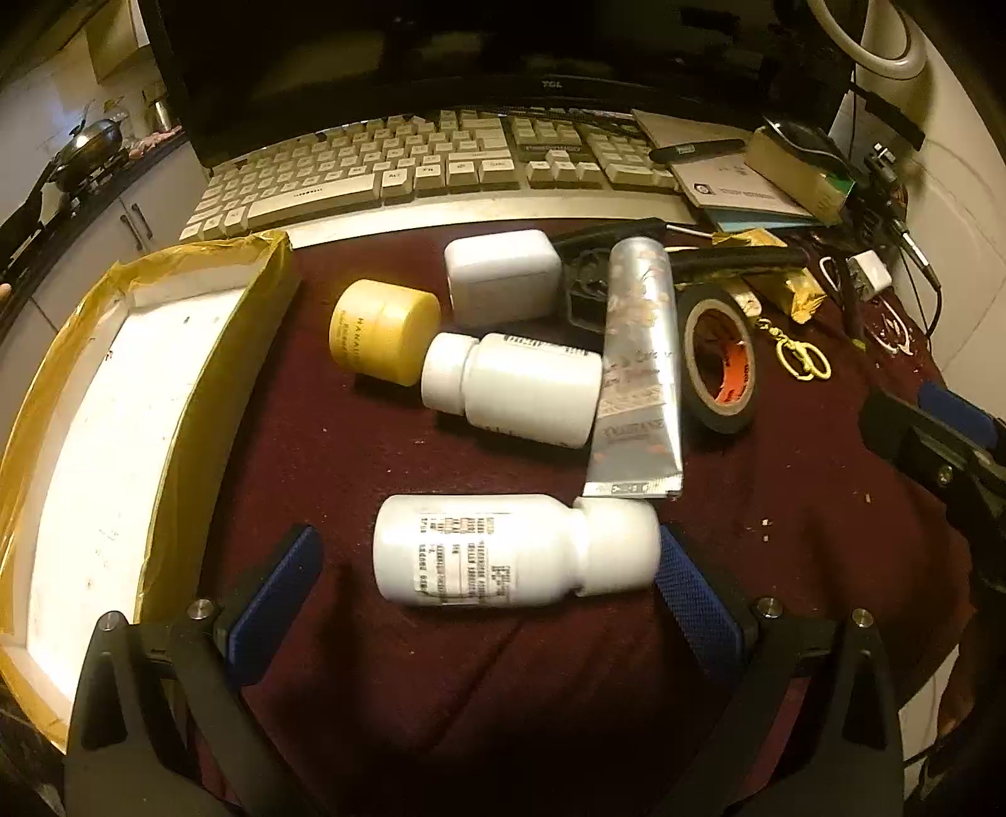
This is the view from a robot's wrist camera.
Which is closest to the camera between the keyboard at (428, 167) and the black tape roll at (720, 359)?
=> black tape roll
